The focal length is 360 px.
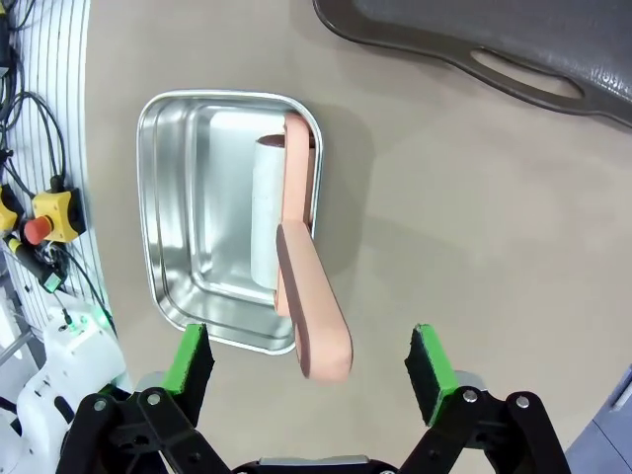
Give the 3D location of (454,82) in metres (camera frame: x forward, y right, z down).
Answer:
(0.210, 0.092, -0.108)

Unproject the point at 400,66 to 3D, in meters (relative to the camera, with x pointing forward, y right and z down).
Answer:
(0.214, 0.055, -0.118)

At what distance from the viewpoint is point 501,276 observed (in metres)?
0.257

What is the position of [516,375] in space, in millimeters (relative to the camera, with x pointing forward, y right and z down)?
(291, 192, 127)

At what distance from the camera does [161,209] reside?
25.3 centimetres

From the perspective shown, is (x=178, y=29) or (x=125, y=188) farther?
(x=125, y=188)

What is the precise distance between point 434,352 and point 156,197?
0.216 metres

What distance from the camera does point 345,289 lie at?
29.1cm

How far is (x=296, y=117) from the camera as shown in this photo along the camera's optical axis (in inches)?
7.67

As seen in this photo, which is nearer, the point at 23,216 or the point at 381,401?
the point at 381,401

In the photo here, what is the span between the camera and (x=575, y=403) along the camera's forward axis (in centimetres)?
29.1

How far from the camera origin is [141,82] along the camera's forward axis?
0.253 meters

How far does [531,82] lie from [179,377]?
261 mm

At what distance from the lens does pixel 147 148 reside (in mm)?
219

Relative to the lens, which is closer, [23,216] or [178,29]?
[178,29]

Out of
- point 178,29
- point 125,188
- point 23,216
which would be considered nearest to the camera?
point 178,29

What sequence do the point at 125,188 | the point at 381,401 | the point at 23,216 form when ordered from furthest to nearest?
the point at 23,216 > the point at 381,401 > the point at 125,188

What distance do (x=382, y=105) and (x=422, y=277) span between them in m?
0.134

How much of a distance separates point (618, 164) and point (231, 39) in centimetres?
30.9

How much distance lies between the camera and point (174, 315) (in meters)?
0.274

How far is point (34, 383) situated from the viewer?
0.446 meters

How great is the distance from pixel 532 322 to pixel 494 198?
12.1cm

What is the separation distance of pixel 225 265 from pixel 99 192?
152mm
